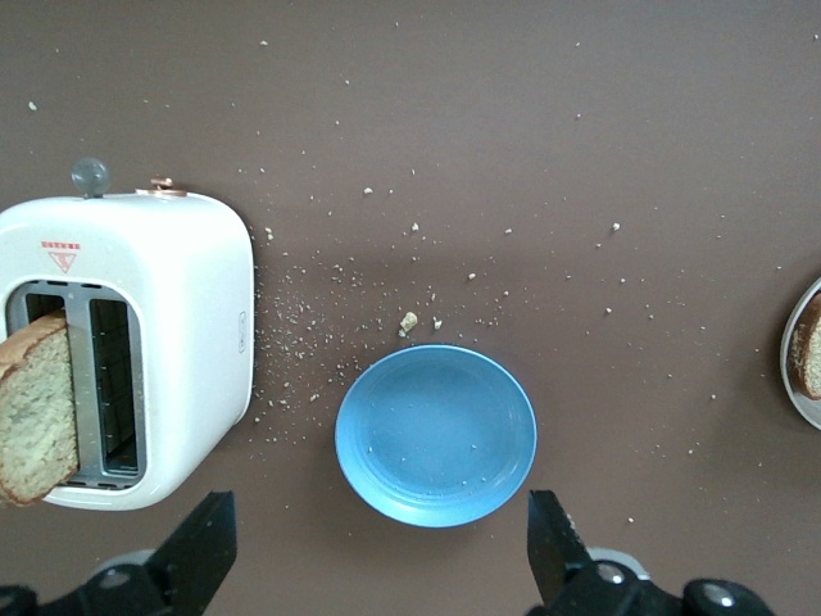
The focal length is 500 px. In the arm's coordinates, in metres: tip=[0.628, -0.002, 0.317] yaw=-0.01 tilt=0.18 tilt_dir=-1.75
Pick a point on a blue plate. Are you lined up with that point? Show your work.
Blue plate: at (436, 434)
Where the gripper would land: (413, 287)
Offset right in the image ≈ 0.021 m
Offset up in the image ≈ -0.152 m
Image right, in the arm's axes = (cos(yaw), sin(yaw)) = (cos(-0.01), sin(-0.01)) = (1.000, -0.010)
Image up, in the arm's axes = (-sin(yaw), cos(yaw)) = (0.010, 1.000)
Move = offset right × image right + offset up × image up = 0.021 × (1.000, -0.010) + (-0.152) × (0.010, 1.000) = (0.019, -0.152) m
Goal = tip + move = (0.628, -0.002) + (0.019, -0.152) = (0.647, -0.154) m
Distance to move = √(0.019² + (-0.152)²) = 0.153 m
Lined up (within 0.02 m)? 0.153 ≥ 0.02, so no
